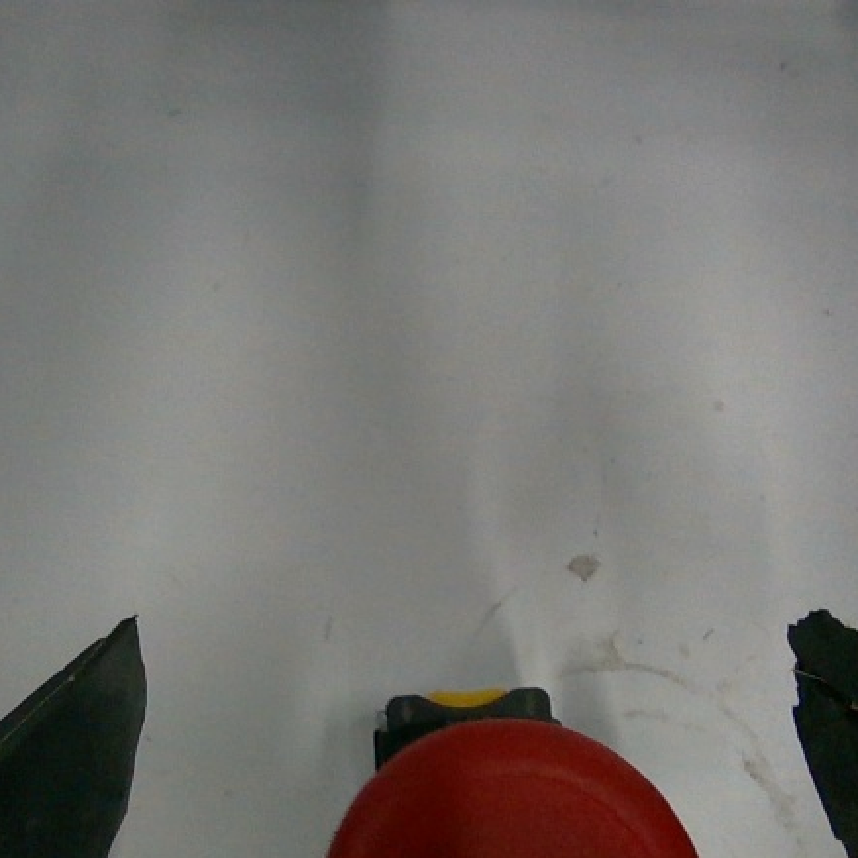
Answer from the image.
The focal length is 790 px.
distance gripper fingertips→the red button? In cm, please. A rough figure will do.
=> 3 centimetres
